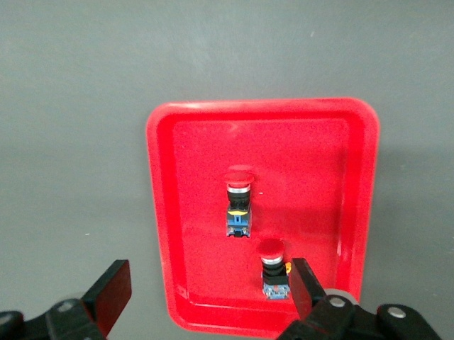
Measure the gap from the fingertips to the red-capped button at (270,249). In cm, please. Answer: Something like 21.2 centimeters.
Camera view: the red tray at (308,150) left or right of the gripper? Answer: right
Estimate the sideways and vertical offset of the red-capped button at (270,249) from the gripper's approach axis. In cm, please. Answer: Shift 6.5 centimeters to the right and 5.6 centimeters down.
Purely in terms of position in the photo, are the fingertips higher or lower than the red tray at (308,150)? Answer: In the photo, the fingertips appear lower than the red tray at (308,150).
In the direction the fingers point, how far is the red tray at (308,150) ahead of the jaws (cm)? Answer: Still 17.8 centimeters.
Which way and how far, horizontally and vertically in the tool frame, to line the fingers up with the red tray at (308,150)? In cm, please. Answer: The sideways and vertical offset from the gripper's axis to the red tray at (308,150) is 10.6 centimeters to the right and 7.4 centimeters up.
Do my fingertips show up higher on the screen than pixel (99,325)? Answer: Yes.
